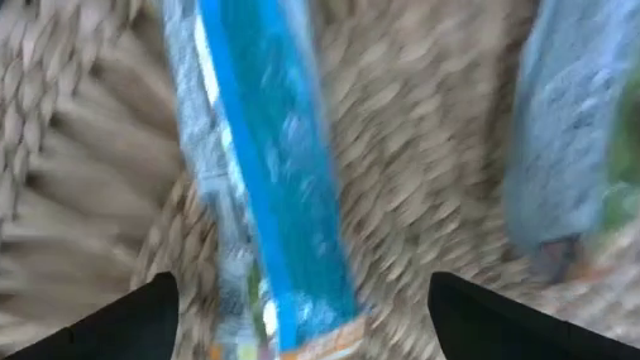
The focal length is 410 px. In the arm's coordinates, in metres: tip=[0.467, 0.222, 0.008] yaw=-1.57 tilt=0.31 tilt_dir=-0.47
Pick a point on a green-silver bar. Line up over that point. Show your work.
Green-silver bar: at (576, 115)
Going straight down, the gripper lands at: (311, 290)
Error right in the picture ≈ 0.072 m
Error up in the picture ≈ 0.048 m
Picture right, in the arm's axes = (cos(yaw), sin(yaw)) = (cos(-1.57), sin(-1.57)) = (0.001, -1.000)
Picture up, in the arm's axes = (-sin(yaw), cos(yaw)) = (1.000, 0.001)
Move = error right × picture right + error up × picture up = 0.072 × (0.001, -1.000) + 0.048 × (1.000, 0.001) = (0.048, -0.072) m
Target = tip + move = (0.467, 0.222) + (0.048, -0.072) = (0.515, 0.150) m
Length of the move = √(0.048² + (-0.072)²) = 0.087 m
Lined up already (within 0.02 m)? 0.087 ≥ 0.02, so no
